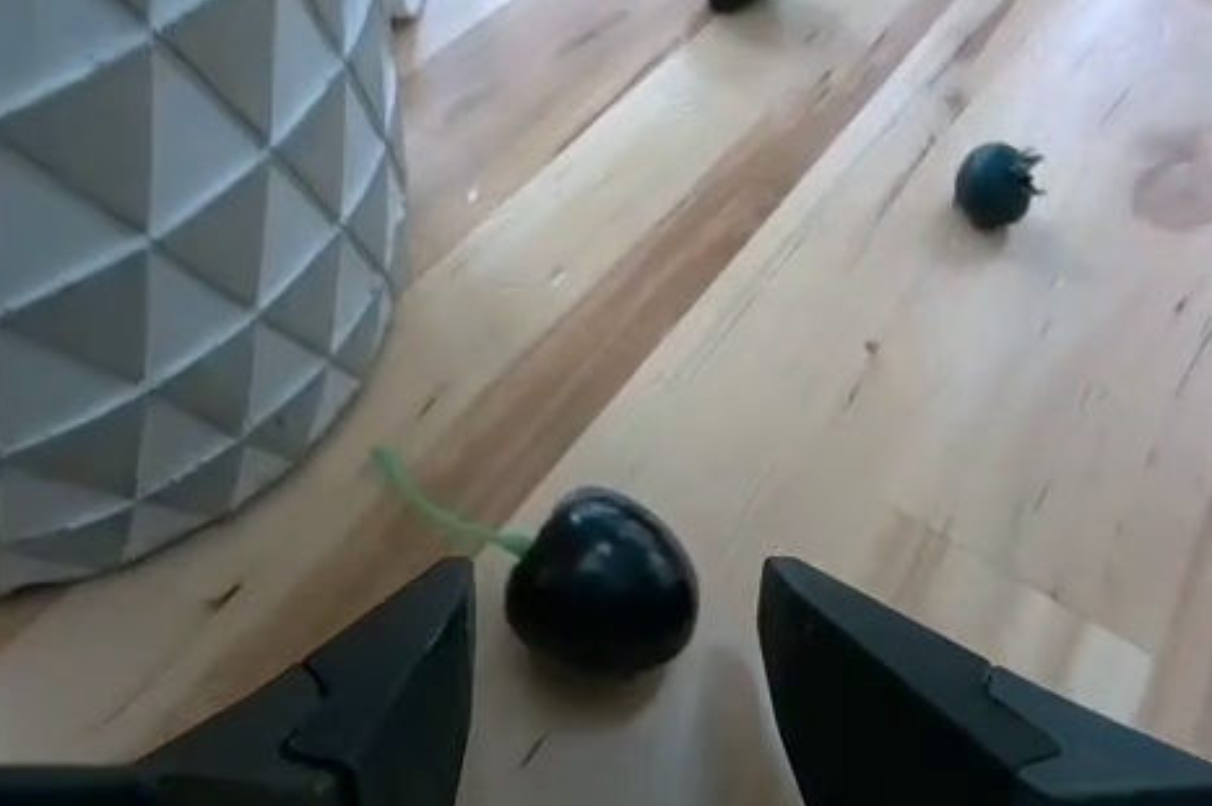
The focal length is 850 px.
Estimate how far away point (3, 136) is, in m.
0.070
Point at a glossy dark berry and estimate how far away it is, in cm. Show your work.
Pixel: (599, 588)
Opposite edges: (534, 542), (686, 643)
Size in pixels = √((686 − 534)² + (643 − 542)²) = 182 px
Real size ≈ 2.3 cm
Distance from the camera = focal length × real size ÷ size in pixels = 850 × 2.3 ÷ 182 = 10.7 cm
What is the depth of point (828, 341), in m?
0.152
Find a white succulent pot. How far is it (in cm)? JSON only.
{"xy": [63, 211], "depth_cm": 7.7}
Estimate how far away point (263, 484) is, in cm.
12.9
